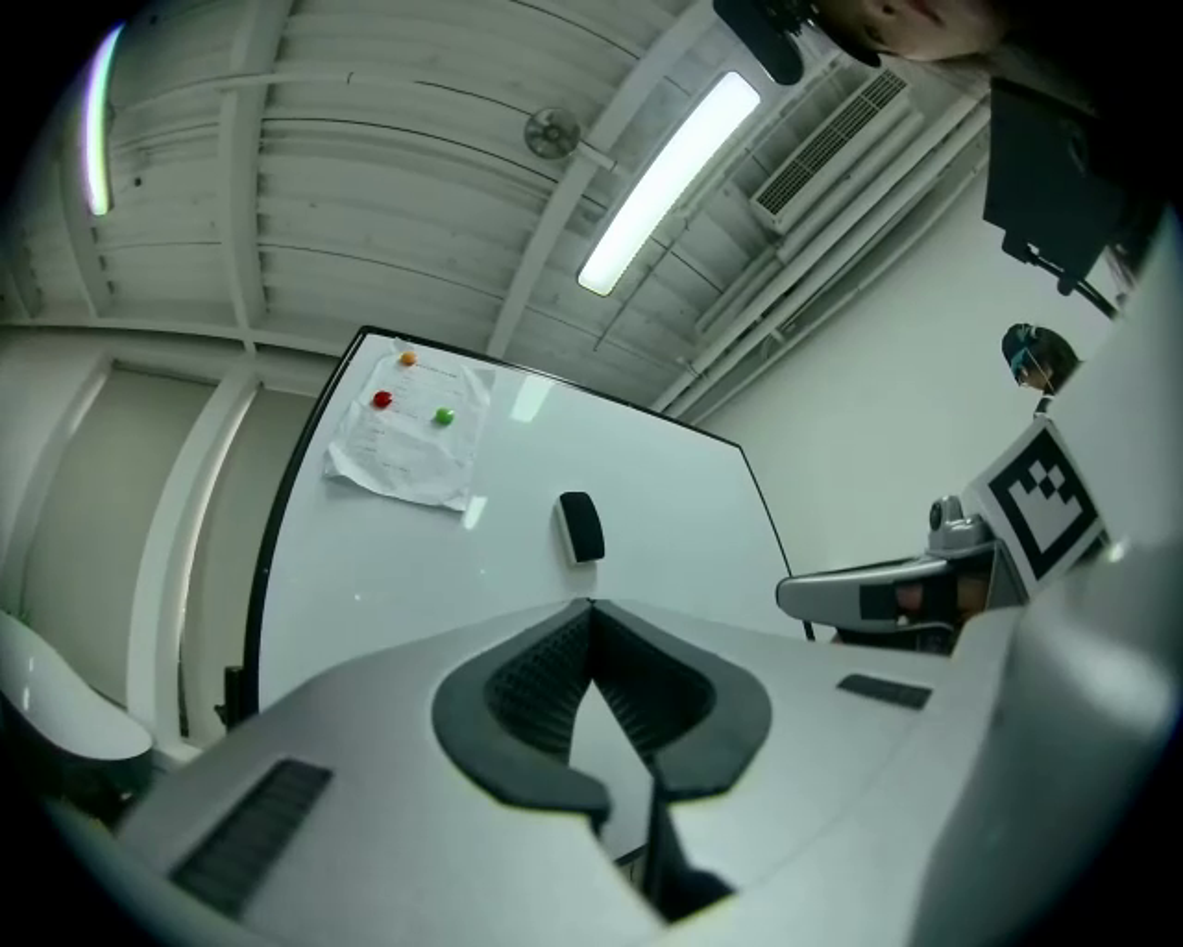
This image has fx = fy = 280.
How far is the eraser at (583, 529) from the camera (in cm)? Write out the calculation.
Physical size ≈ 11.2 cm
Edge pixels: (573, 492), (593, 561)
Size in the image = √((593 − 573)² + (561 − 492)²) = 72 px
Depth = focal length × physical size ÷ size in the image = 280 × 11.2 ÷ 72 = 43.6 cm
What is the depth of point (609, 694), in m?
0.09
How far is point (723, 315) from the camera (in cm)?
166.9
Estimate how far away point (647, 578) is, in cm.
48.0
